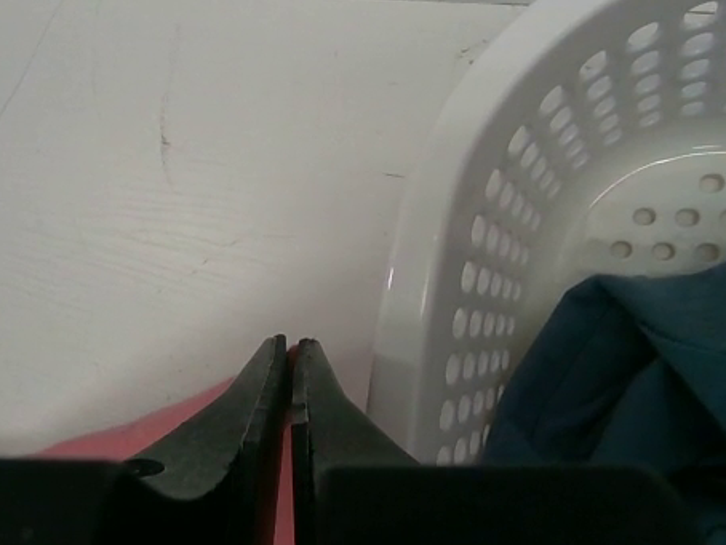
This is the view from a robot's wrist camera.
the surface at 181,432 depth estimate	0.089 metres
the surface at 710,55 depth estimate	0.159 metres
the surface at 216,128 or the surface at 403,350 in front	the surface at 403,350
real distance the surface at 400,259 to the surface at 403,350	0.020 metres
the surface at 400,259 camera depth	0.141 metres
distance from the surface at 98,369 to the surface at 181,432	0.206 metres
